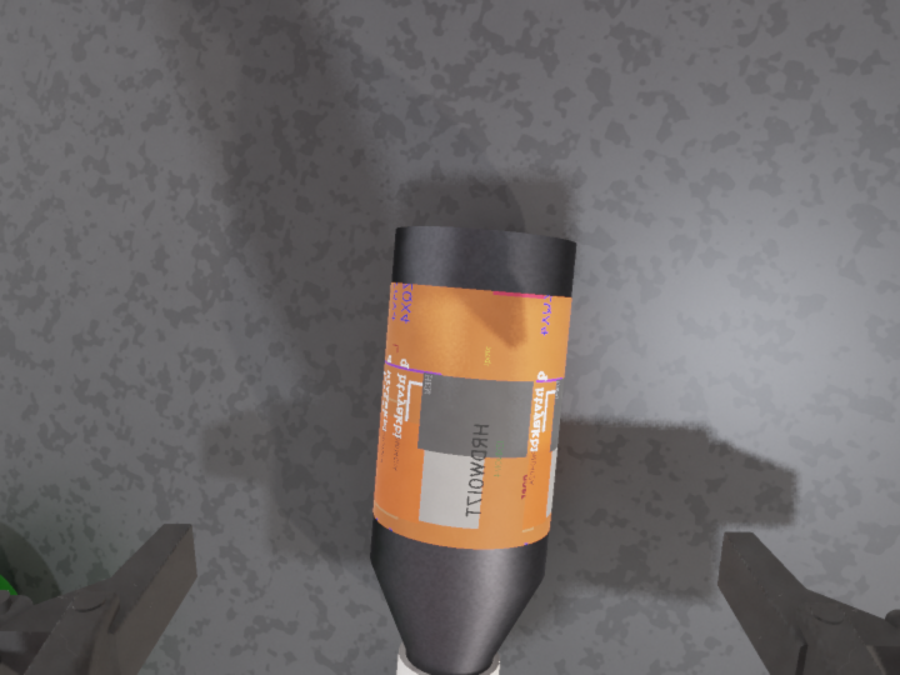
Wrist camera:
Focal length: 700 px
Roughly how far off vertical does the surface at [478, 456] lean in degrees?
73
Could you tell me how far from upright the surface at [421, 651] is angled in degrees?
59
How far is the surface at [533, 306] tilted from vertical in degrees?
46
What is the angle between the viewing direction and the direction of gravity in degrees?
14
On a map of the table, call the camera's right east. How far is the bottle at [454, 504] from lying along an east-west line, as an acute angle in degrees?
85
